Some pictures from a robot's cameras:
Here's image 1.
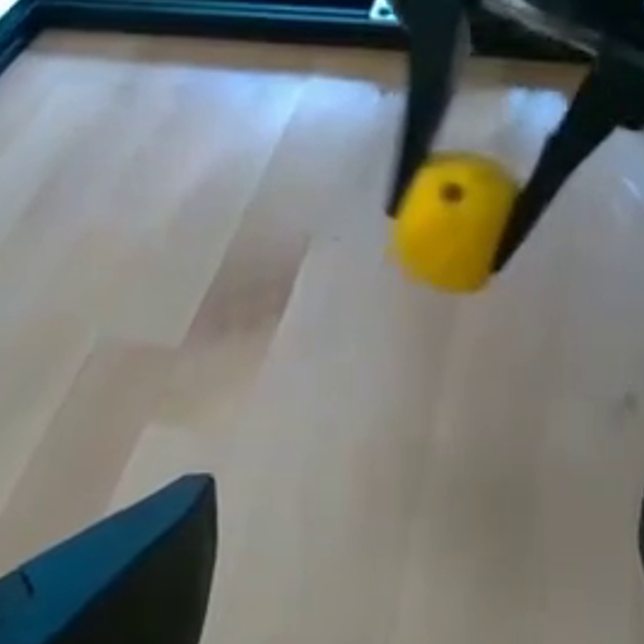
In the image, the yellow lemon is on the right.
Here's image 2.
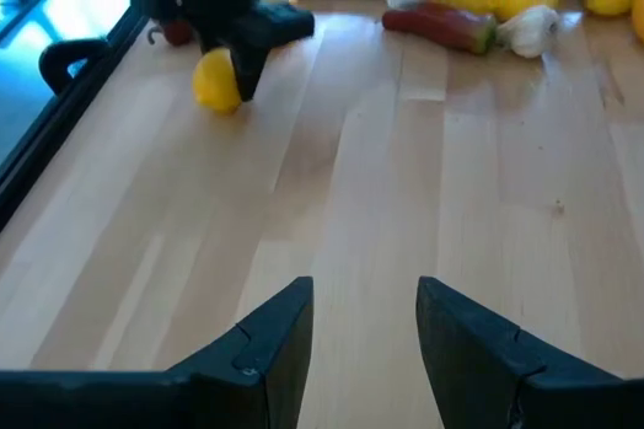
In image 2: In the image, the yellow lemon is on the left.
